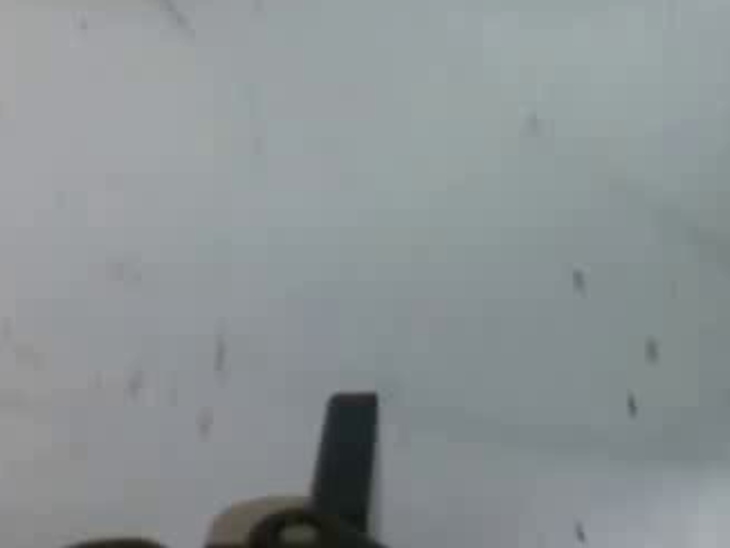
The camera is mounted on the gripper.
Find the distance between the spot at pixel x=441, y=320 and the spot at pixel x=403, y=308. (Unit: centimeters)
Roughly 1.0 cm in a straight line.

Find the distance between the spot at pixel x=502, y=10 and the spot at pixel x=365, y=201. (Unit: centimeters)
Roughly 5.5 cm in a straight line.

Find the distance between the spot at pixel x=50, y=450 and the spot at pixel x=5, y=23. (Unit: centimeters)
Roughly 10.0 cm in a straight line.

How far is the spot at pixel x=502, y=10 from me, looking through this camera? (Unit: centimeters)
Approximately 31.2 cm.

Tell me the distance between the camera and the spot at pixel x=365, y=201. (Unit: centimeters)
I'd say 32.0 cm.

the depth at the spot at pixel x=403, y=308? (Unit: centimeters)
It's roughly 32.8 cm from the lens.

